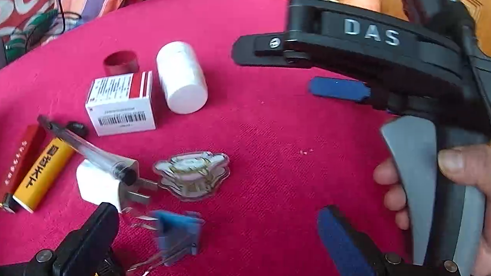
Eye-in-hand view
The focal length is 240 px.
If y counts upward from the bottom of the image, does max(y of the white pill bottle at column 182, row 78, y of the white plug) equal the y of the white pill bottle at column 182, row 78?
Yes
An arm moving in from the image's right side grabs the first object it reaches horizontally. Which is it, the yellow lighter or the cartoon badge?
The cartoon badge
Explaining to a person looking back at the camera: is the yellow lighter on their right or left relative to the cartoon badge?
Right
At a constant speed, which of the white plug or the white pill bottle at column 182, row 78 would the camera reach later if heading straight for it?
The white pill bottle
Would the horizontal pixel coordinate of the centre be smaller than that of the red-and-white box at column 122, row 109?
No
